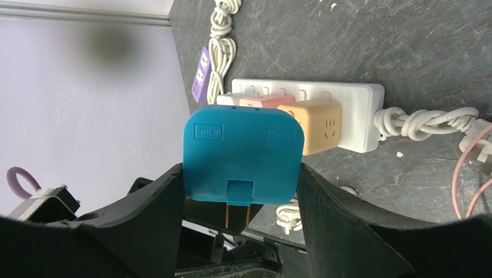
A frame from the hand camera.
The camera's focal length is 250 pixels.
How far off is the orange adapter at pixel x=316, y=125 from the white power strip at pixel x=348, y=110, in cm? Format: JSON
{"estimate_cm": 5.1}

Can you estimate how wide the blue flat plug actually is, in cm? Format: JSON
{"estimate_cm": 6.2}

What depth does the camera see the white power strip at, in cm? Format: JSON
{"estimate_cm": 29.5}

What's the camera's distance to the orange adapter, in cm? Format: JSON
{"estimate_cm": 27.6}

